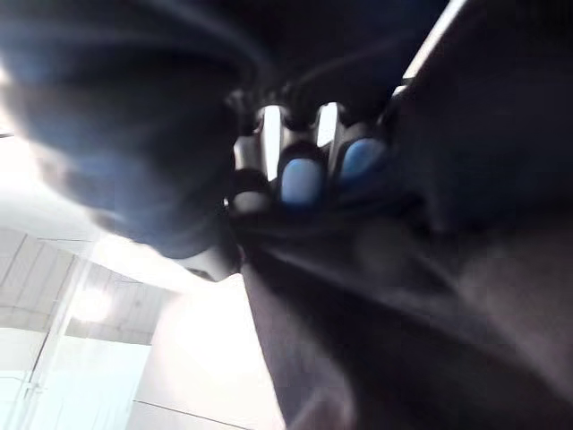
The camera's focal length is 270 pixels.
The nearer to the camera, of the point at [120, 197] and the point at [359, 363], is the point at [120, 197].
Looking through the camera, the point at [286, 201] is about 9.9 cm away.
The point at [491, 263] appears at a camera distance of 7.9 cm.
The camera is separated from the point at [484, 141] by 7.7 cm.
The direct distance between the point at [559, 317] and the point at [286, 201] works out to 8.1 cm.
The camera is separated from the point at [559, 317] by 6.5 cm.
